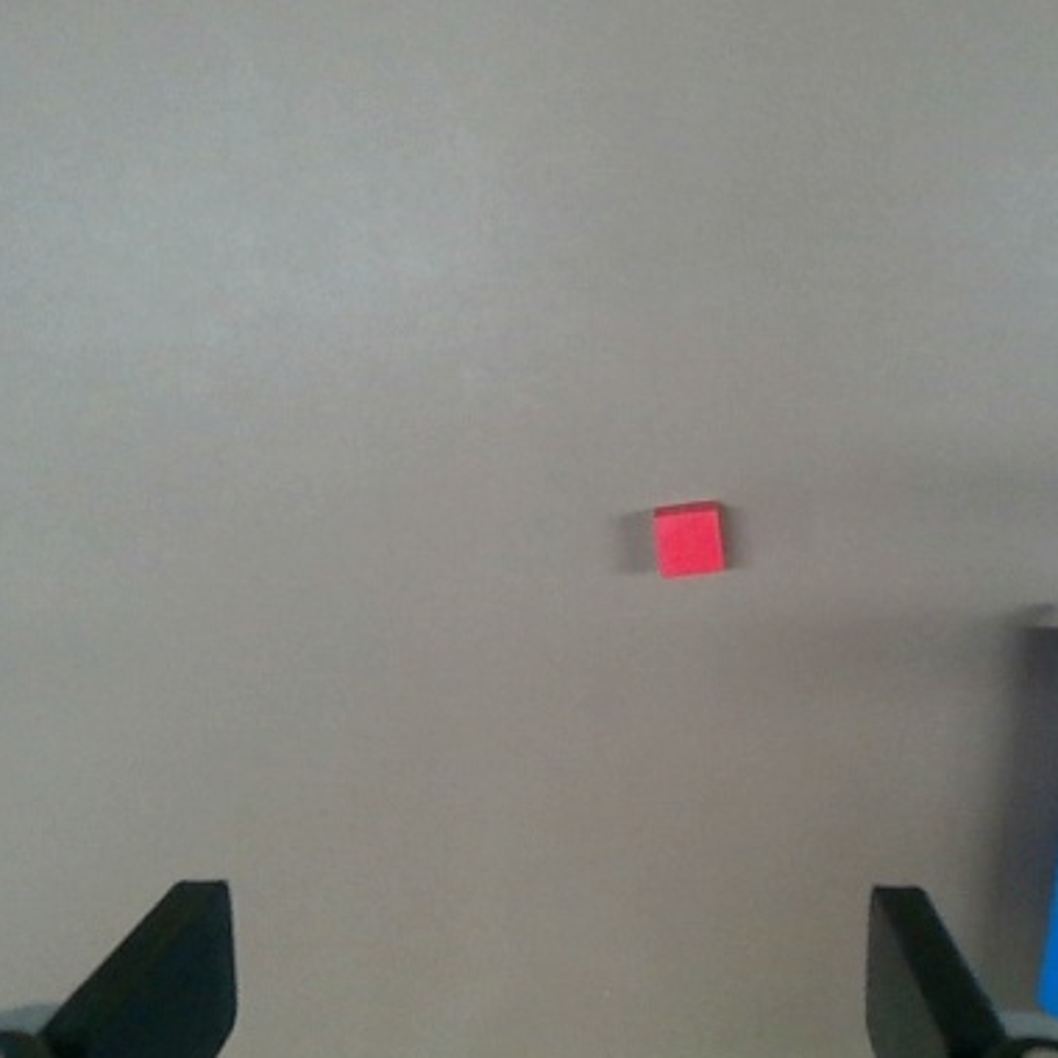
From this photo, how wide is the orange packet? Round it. Can't see any orange packet
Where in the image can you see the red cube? x=686, y=541
